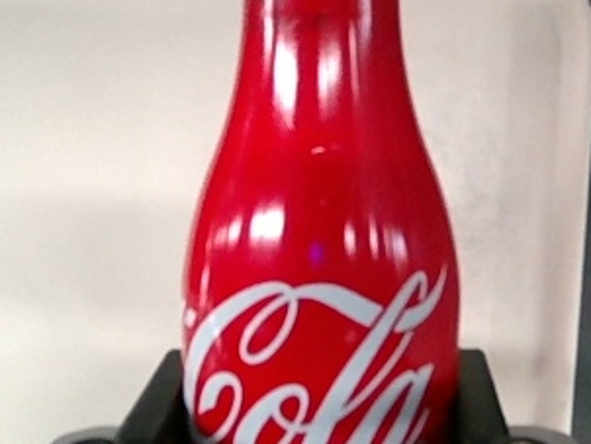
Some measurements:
Which is nearest the camera out of point x=26, y=47 and point x=261, y=94?
=> Point x=261, y=94.
Say whether point x=87, y=88 is located less than 530 mm from the camera that shot this. Reply YES or NO.
=> YES.
How far back from the lens is the bottle at x=316, y=245, in millimetres? Don't guess: give "can't see it" if it isn't shown.
=> 116 mm.
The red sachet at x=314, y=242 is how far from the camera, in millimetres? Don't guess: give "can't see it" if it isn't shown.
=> can't see it
